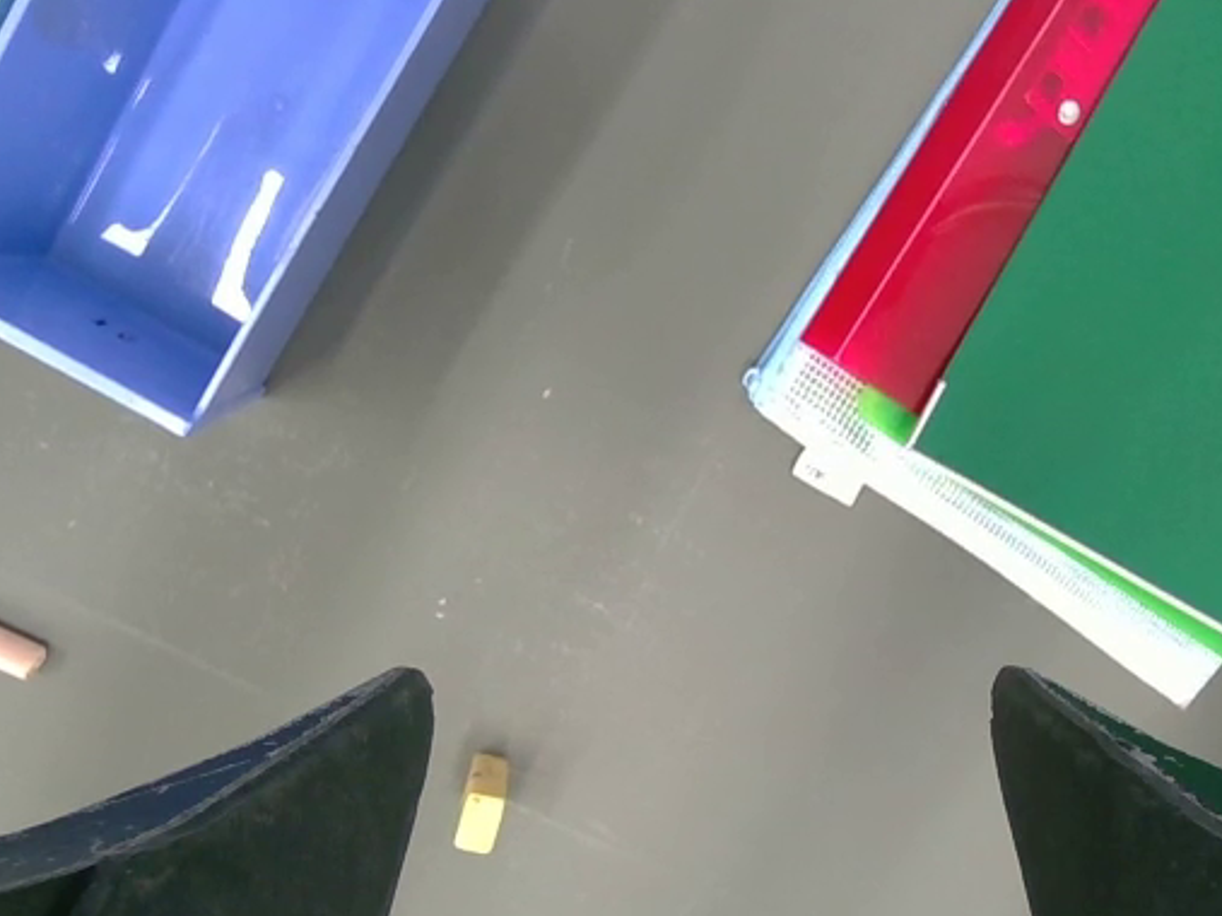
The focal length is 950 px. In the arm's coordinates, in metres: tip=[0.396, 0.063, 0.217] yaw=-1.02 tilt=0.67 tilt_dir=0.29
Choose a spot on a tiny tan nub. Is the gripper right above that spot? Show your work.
Tiny tan nub: pixel (488, 774)
Where the gripper would land: (602, 488)
Gap right in the picture ≈ -0.045 m
Gap up in the picture ≈ -0.102 m
Picture right, in the arm's axes = (cos(yaw), sin(yaw)) = (cos(-1.02), sin(-1.02)) = (0.523, -0.852)
Picture up, in the arm's axes = (-sin(yaw), cos(yaw)) = (0.852, 0.523)
Move = gap right * picture right + gap up * picture up = -0.045 * (0.523, -0.852) + (-0.102) * (0.852, 0.523) = (-0.110, -0.015) m
Target = tip + move = (0.396, 0.063) + (-0.110, -0.015) = (0.286, 0.048) m
Length of the move = sqrt((-0.110)^2 + (-0.015)^2) = 0.111 m
Lined up (within 0.02 m)? 0.111 >= 0.02, so no
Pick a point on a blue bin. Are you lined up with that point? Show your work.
Blue bin: pixel (184, 136)
Where the gripper would land: (602, 488)
Gap right in the picture ≈ -0.125 m
Gap up in the picture ≈ 0.112 m
Picture right, in the arm's axes = (cos(yaw), sin(yaw)) = (cos(-1.02), sin(-1.02)) = (0.523, -0.852)
Picture up, in the arm's axes = (-sin(yaw), cos(yaw)) = (0.852, 0.523)
Move = gap right * picture right + gap up * picture up = -0.125 * (0.523, -0.852) + 0.112 * (0.852, 0.523) = (0.030, 0.165) m
Target = tip + move = (0.396, 0.063) + (0.030, 0.165) = (0.426, 0.228) m
Length of the move = sqrt(0.030^2 + 0.165^2) = 0.168 m
Lined up (within 0.02 m)? 0.168 >= 0.02, so no
